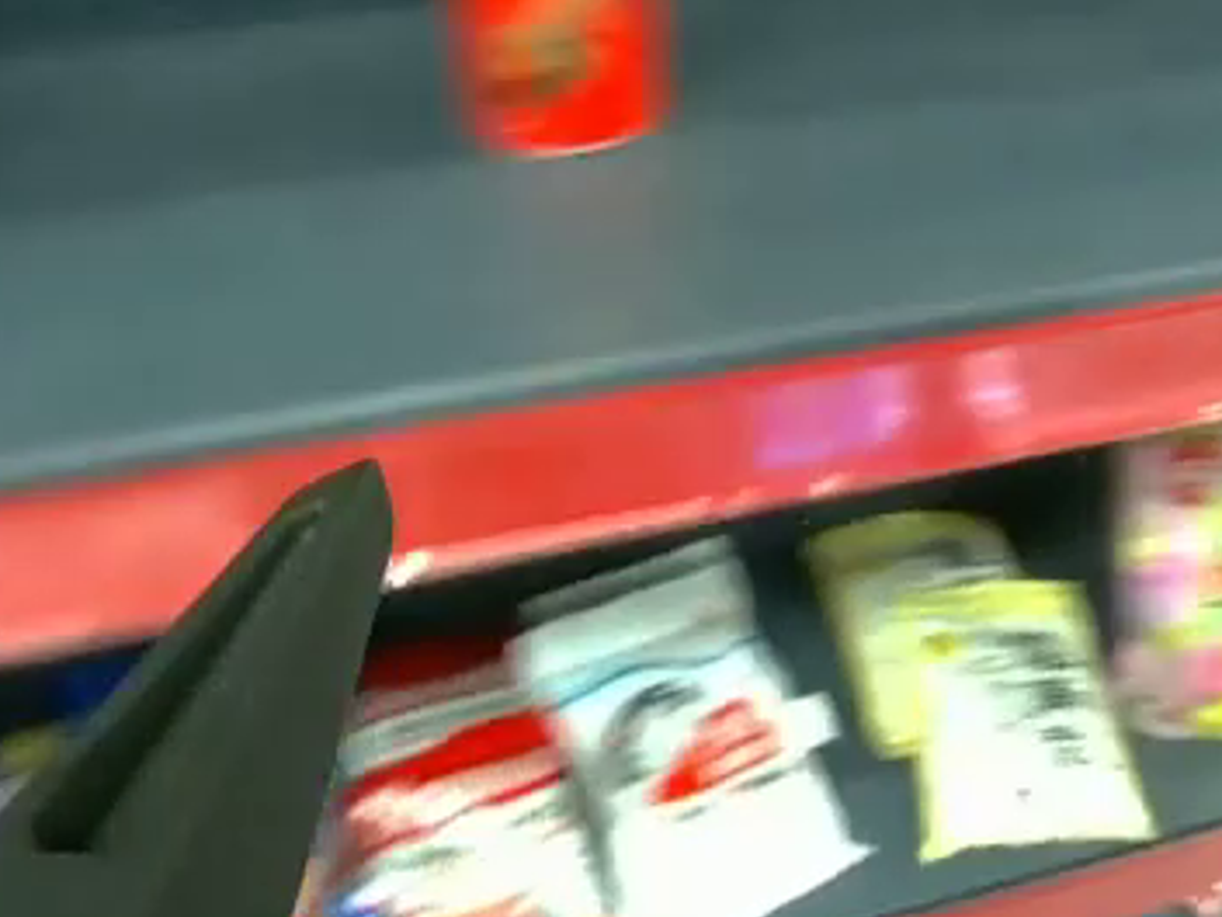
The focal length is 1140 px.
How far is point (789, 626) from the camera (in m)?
0.798
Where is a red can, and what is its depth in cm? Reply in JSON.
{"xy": [553, 26], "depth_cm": 39.6}
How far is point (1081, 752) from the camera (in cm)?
71.3
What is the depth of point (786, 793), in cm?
67.7
